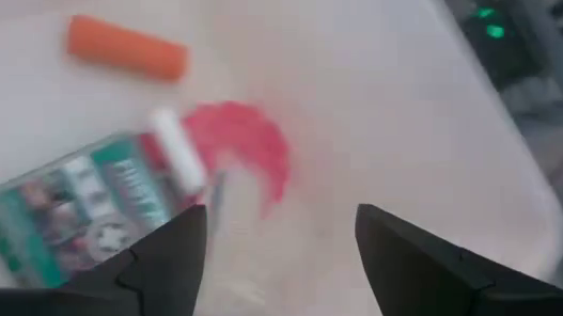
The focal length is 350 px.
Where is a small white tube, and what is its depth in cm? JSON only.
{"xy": [177, 148], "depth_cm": 29.6}
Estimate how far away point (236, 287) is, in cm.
32.5
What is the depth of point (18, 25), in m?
0.308
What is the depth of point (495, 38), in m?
2.081
